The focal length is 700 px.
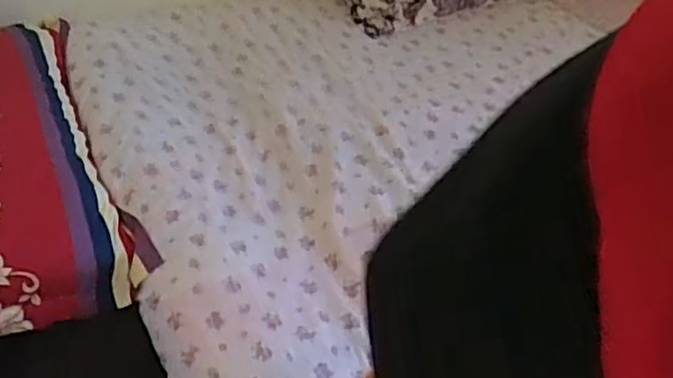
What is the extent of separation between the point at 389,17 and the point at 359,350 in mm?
804

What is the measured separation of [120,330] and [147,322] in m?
0.055

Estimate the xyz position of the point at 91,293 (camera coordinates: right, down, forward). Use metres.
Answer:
(-0.356, 0.155, 0.991)

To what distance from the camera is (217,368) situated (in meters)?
0.881

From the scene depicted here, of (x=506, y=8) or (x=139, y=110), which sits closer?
(x=139, y=110)

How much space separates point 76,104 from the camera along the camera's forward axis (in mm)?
1201

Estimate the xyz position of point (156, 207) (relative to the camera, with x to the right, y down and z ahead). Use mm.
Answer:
(-279, 31, 1063)

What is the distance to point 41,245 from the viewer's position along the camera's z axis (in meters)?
0.963

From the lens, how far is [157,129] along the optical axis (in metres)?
1.185

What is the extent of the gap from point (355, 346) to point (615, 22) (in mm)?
1183

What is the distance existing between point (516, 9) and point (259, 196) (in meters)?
0.863

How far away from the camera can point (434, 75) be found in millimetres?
1442

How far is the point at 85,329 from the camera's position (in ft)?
3.243

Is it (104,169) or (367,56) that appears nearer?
(104,169)

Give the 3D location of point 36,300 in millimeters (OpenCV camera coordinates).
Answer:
(-428, 163, 961)

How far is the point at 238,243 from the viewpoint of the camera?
1046 millimetres

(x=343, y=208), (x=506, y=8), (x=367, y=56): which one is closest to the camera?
(x=343, y=208)

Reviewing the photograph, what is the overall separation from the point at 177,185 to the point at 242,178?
0.370 feet

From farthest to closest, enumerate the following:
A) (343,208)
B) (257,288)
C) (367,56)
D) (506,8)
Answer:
(506,8), (367,56), (343,208), (257,288)

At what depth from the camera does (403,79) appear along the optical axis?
4.636 feet

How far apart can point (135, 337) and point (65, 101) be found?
1.500ft

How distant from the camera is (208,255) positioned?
3.288 feet

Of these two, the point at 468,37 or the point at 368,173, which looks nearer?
the point at 368,173
